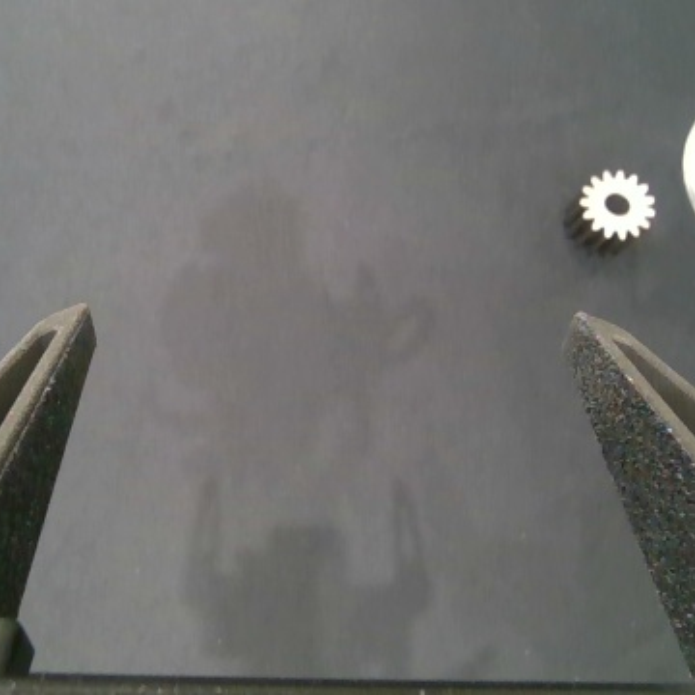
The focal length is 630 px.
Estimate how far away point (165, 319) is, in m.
0.373
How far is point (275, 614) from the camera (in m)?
0.335
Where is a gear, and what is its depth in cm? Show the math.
Position in the image: (614, 211)
Endpoints: (594, 246), (633, 175)
Apparent size = √((633 - 594)² + (246 - 175)²) = 81 px
Actual size ≈ 4.6 cm
Distance = focal length · actual size / apparent size = 630 · 4.6 / 81 = 35.8 cm
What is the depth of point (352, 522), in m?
0.346
